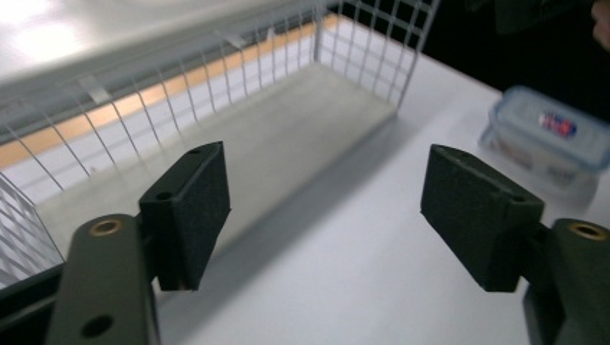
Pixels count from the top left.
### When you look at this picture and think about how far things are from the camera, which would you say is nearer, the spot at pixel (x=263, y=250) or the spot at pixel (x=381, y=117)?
The spot at pixel (x=263, y=250)

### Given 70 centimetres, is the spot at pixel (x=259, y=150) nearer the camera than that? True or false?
True

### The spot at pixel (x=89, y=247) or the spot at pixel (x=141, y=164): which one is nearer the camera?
The spot at pixel (x=89, y=247)

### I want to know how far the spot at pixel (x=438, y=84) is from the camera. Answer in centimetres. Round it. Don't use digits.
Forty-nine centimetres

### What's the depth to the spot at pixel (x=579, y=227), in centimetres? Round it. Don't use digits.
Seven centimetres

